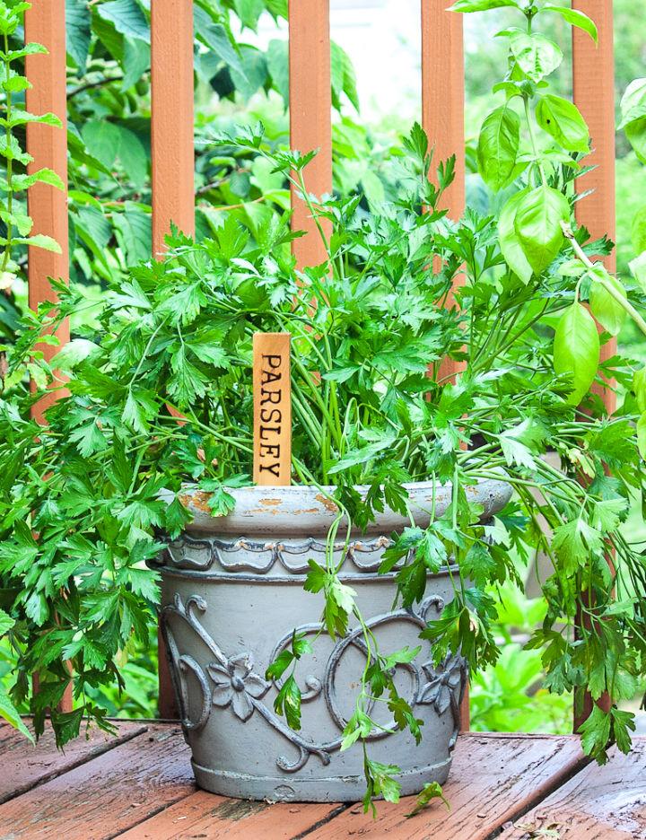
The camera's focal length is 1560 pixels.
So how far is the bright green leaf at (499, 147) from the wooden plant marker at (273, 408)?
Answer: Close to 0.3 m.
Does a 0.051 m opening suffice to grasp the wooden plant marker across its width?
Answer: Yes.
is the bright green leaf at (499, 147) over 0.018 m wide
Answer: Yes.
